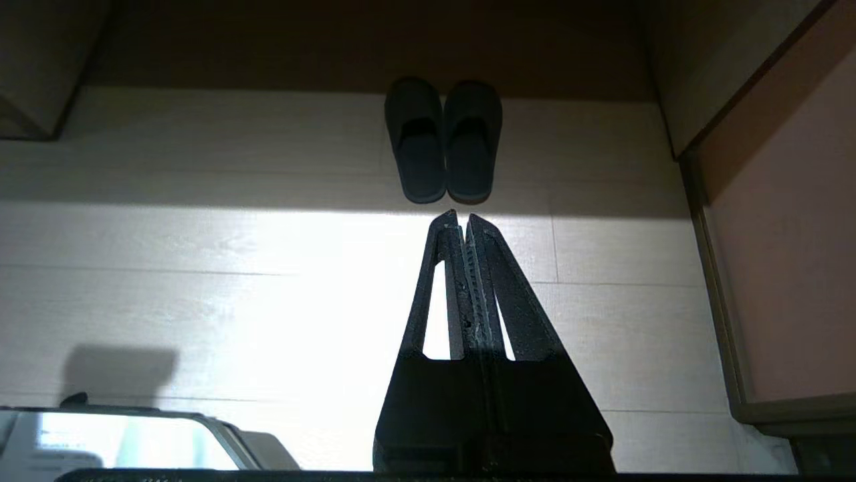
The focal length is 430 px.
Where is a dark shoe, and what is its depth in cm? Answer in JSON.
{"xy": [411, 108], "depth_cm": 76.7}
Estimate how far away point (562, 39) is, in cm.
92.5
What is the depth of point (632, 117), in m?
0.85
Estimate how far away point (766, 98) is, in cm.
60.5
